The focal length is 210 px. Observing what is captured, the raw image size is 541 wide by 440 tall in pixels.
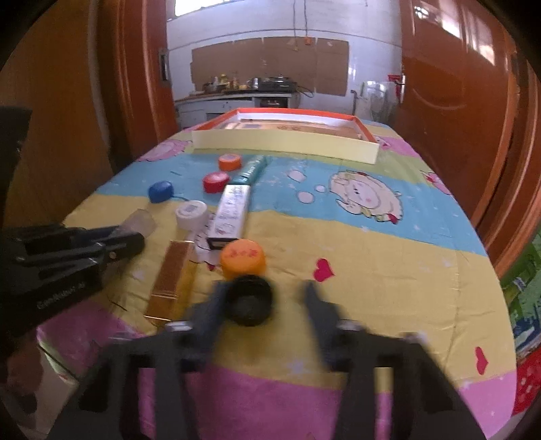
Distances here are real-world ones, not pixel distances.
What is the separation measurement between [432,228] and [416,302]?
103mm

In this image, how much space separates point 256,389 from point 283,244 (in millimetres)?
102

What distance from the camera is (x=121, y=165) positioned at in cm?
35.3

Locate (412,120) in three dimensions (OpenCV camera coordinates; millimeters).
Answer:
(697, -533, 715)

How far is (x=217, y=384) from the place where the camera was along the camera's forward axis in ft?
0.267

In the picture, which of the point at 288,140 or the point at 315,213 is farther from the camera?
the point at 288,140

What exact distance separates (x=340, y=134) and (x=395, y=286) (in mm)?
330

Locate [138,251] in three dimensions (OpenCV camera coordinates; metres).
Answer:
(-0.104, 0.016, 0.146)

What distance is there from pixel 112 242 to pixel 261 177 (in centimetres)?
16.9

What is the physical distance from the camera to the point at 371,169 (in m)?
0.261

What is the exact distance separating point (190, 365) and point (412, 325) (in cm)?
12.5

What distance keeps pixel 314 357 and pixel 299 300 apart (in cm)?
3.7

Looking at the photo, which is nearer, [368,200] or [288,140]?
[368,200]

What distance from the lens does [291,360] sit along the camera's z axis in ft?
0.300

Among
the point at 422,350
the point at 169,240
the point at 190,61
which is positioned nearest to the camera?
the point at 422,350

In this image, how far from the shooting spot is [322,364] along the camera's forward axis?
0.292ft

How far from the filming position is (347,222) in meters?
0.174

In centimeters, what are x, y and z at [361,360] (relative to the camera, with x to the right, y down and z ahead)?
(3.2, 4.3, 5.5)

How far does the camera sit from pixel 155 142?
37.6 centimetres

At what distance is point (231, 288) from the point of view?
114 mm

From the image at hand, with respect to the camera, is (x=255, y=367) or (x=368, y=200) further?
(x=368, y=200)

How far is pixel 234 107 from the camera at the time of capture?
1658 millimetres

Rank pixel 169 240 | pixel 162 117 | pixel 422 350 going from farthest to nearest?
pixel 162 117, pixel 169 240, pixel 422 350
